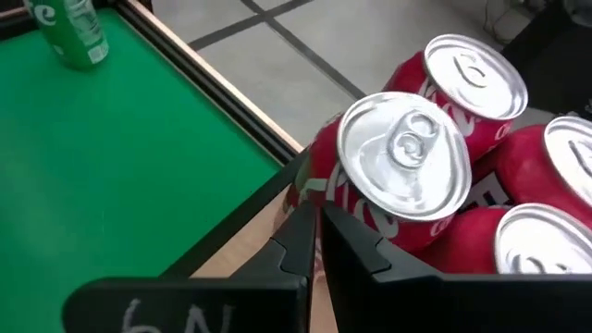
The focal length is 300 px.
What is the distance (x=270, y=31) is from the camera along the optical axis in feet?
5.86

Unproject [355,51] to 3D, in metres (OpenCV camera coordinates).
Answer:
(0.383, -0.697, 1.869)

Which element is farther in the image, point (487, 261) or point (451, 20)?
point (451, 20)

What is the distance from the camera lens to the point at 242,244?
0.658 ft

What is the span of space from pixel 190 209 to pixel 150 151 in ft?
0.31

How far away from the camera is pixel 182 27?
64.73 inches

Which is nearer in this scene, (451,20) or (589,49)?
(589,49)

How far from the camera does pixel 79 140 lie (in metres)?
0.36

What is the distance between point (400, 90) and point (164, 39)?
42.7 cm

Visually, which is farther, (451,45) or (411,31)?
(411,31)

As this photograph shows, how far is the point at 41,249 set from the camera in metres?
0.30

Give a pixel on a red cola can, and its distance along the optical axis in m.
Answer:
(393, 171), 0.110 m

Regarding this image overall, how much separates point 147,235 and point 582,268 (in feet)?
1.13

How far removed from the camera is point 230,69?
5.148ft

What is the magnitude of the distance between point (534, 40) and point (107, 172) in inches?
85.33

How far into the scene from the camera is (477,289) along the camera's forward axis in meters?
0.04

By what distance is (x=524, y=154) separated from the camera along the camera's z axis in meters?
0.14

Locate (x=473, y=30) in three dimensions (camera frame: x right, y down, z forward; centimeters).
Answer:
(138.7, -103.1, 230.4)
